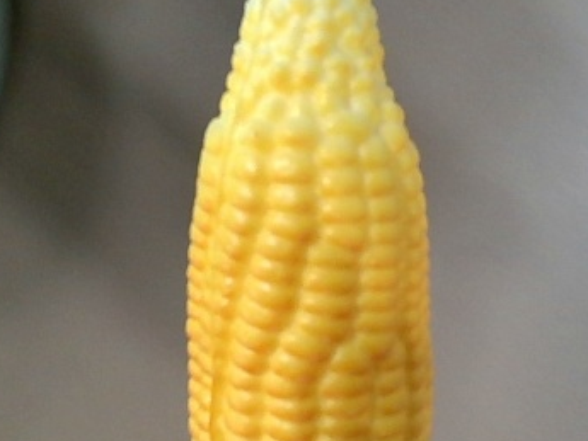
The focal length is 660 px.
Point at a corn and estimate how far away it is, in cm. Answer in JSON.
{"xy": [311, 365], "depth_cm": 10.8}
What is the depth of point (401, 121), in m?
0.109
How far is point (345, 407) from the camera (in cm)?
11.0
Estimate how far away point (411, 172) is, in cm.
10.8
